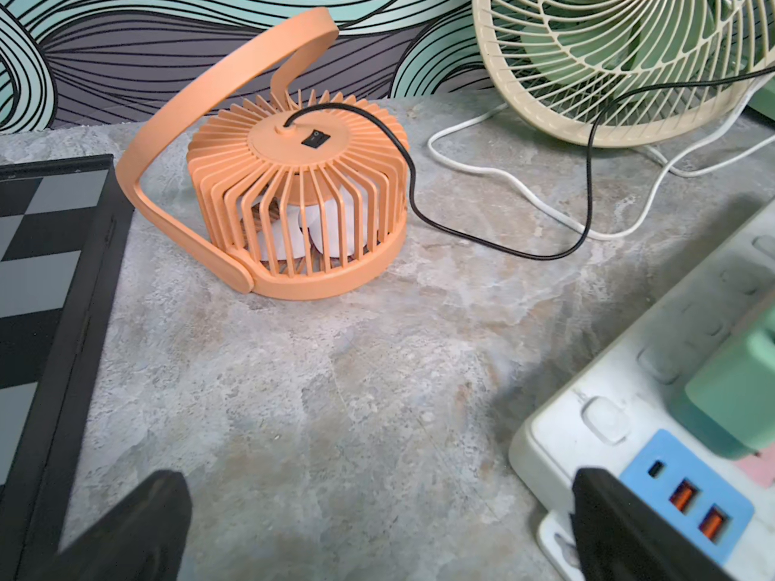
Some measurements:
[request] To retreat from the green adapter, should a gripper at the image's centre head left or right in the picture?
[reply] left
[request] If the gripper moved sideways into the green adapter, which side of the gripper, left or right, would lead into the contact, as the camera sees it?
[reply] right
[request] When the power strip is dragged toward the photo's centre, which side of it trails, right or left?
[reply] right
